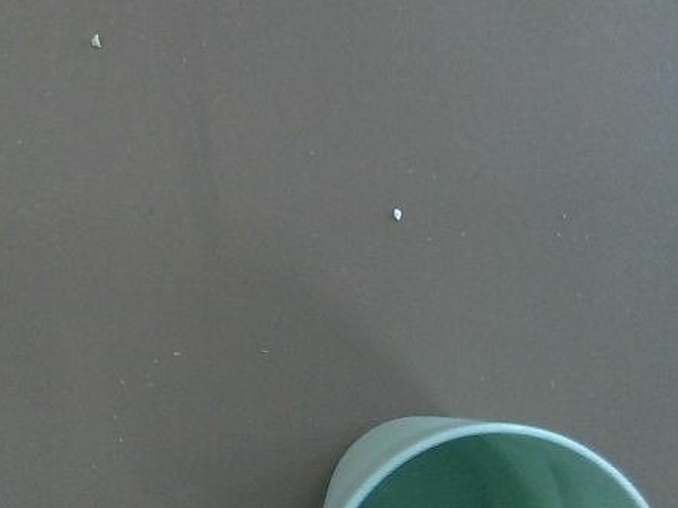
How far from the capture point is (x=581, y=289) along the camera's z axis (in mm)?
233

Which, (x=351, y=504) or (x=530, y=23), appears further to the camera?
(x=530, y=23)

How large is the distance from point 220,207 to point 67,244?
0.163 feet

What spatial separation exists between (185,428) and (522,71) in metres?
0.160

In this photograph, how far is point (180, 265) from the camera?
8.77 inches

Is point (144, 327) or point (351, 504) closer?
point (351, 504)

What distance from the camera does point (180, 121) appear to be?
22.6cm

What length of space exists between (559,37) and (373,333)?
118mm

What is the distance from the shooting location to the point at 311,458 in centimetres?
22.1

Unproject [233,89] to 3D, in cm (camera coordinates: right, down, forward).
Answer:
(-3.5, -5.4, 22.9)

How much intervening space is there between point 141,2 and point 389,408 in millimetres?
156

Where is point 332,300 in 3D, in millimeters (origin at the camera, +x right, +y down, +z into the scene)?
(-2, 15, 226)

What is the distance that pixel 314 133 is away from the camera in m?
0.230

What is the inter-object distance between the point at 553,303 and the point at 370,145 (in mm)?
78

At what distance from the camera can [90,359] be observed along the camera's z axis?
21.8 cm

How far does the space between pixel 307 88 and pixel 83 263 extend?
92mm

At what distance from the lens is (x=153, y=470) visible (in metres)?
0.217

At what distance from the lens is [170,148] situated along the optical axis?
225 mm

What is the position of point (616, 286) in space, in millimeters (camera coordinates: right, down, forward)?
(90, 10, 234)

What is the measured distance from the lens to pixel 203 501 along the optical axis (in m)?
0.218

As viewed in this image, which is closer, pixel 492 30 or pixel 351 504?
pixel 351 504
